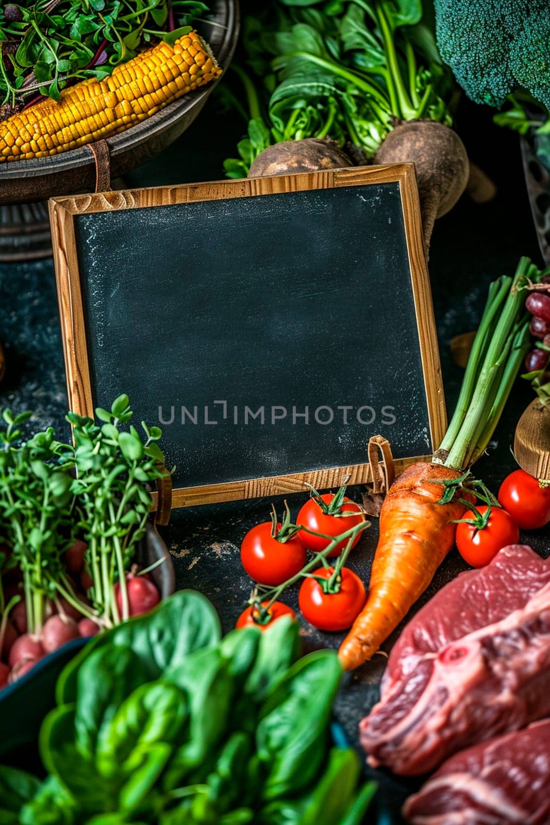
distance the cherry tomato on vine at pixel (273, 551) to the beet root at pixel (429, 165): 259 millimetres.
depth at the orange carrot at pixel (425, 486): 622 millimetres.
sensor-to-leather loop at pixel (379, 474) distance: 639 millimetres.
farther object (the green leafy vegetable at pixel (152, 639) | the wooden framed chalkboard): The wooden framed chalkboard.
